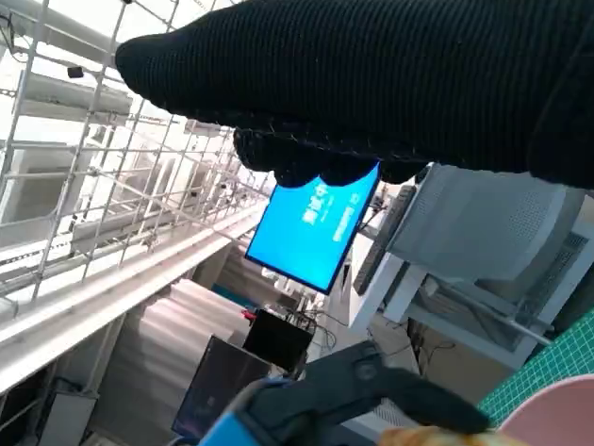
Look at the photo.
Is the point at (x=169, y=39) nearer the camera than the point at (x=329, y=412), or is it the reverse?
The point at (x=169, y=39)
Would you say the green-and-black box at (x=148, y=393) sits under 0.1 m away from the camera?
Not found
What's the distance from my viewpoint to the point at (x=224, y=28)?
0.070 m
